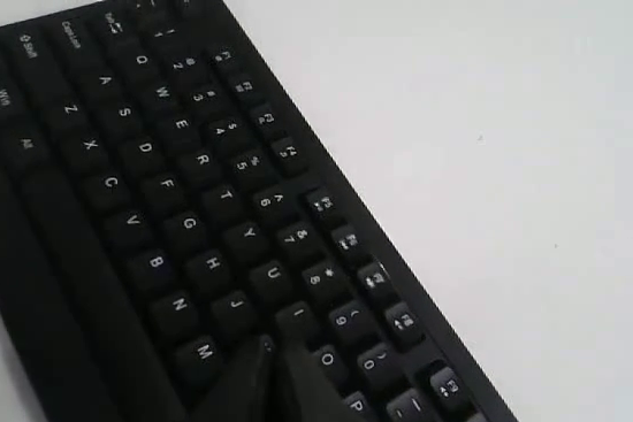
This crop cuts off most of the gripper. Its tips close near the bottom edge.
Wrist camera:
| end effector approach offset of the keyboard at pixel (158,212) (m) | 0.113 |
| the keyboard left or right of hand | left |
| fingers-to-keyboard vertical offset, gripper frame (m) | up 0.011 |
